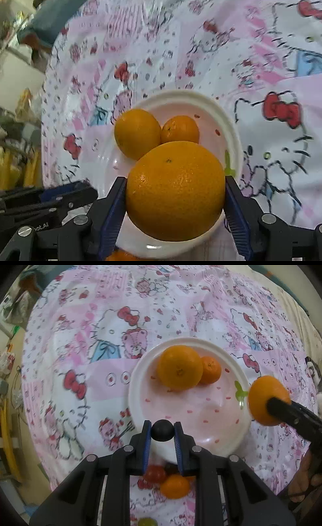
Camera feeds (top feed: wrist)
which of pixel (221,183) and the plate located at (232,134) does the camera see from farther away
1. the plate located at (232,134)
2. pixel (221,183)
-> 1
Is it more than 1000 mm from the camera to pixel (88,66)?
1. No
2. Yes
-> 1
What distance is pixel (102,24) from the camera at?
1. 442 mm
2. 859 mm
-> 1
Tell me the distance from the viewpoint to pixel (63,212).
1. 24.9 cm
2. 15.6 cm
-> 2
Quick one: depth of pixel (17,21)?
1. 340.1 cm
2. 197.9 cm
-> 2
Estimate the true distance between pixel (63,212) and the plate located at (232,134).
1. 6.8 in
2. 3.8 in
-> 1
